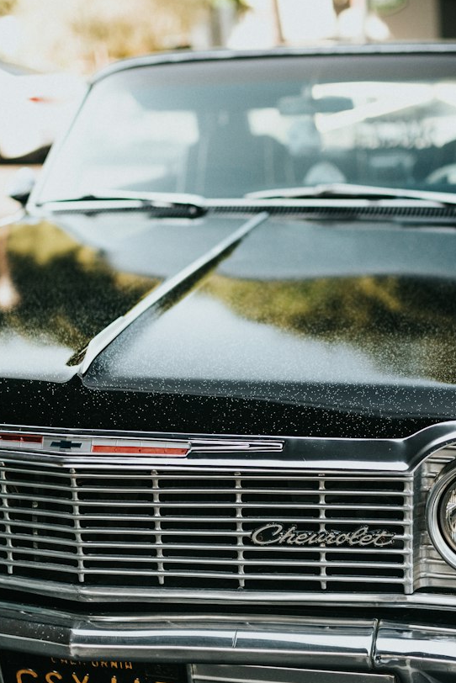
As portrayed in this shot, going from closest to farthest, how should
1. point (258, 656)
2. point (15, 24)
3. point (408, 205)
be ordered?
point (258, 656), point (408, 205), point (15, 24)

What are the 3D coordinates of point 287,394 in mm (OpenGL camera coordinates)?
(108, -96, -2038)

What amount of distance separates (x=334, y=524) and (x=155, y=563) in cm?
35

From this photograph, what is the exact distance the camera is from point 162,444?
2030 millimetres

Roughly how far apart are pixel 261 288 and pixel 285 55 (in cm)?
143

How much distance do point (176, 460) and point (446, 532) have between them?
0.51 m

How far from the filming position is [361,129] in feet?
11.8

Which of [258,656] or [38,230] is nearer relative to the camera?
[258,656]

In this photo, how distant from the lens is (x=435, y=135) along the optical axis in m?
3.58

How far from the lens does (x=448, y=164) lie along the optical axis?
11.7ft

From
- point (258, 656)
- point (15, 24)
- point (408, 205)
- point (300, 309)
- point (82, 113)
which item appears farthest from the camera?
point (15, 24)

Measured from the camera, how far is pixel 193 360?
2.17 meters

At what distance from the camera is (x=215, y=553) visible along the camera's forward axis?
2118 millimetres

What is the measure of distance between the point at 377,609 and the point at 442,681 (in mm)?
177

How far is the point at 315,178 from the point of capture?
3.55 meters

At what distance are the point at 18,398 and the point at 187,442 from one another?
34 centimetres

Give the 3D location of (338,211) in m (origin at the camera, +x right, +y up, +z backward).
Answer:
(0.33, 0.38, -3.30)

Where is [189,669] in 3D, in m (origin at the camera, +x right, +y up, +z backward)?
(-0.07, -0.62, -2.11)

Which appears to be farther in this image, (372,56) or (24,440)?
(372,56)

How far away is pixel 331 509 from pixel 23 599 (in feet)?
2.15

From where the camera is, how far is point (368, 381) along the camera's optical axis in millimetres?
2058

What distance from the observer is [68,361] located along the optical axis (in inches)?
86.9

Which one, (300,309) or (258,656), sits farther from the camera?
(300,309)
